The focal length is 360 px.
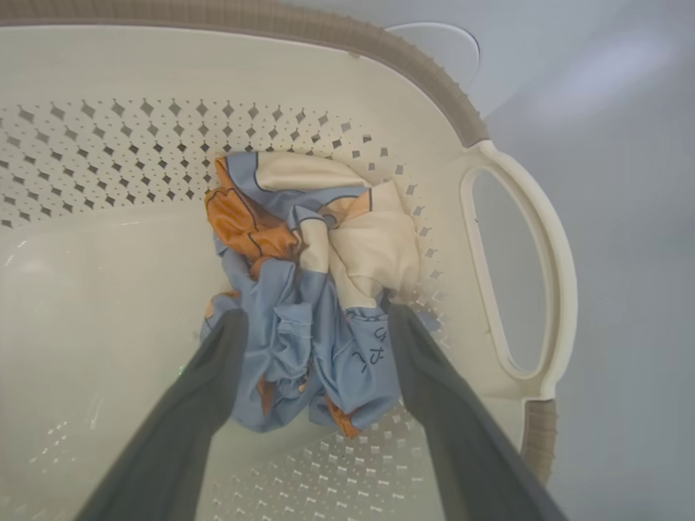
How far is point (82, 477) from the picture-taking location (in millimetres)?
180

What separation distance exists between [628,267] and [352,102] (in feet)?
1.120

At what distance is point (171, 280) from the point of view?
217mm

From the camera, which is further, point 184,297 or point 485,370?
point 184,297

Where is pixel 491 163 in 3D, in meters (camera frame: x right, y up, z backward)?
(0.056, 0.038, -0.139)

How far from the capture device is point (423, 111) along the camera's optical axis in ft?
0.501

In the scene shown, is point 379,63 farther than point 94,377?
No

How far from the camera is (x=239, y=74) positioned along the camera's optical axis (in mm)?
148

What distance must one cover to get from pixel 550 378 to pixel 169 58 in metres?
0.192

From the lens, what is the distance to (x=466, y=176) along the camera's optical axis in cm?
15.2

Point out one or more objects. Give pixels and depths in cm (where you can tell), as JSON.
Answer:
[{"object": "basket", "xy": [82, 145], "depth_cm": 16.2}, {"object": "clothes", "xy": [306, 238]}]

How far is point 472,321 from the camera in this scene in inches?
6.22

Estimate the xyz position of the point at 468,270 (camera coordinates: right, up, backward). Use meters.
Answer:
(0.053, -0.005, -0.158)

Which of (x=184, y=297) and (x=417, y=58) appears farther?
(x=184, y=297)

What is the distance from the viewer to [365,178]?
0.189 m

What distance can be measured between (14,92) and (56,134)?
26 mm

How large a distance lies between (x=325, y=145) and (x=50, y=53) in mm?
120

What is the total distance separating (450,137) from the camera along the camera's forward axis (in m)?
0.151
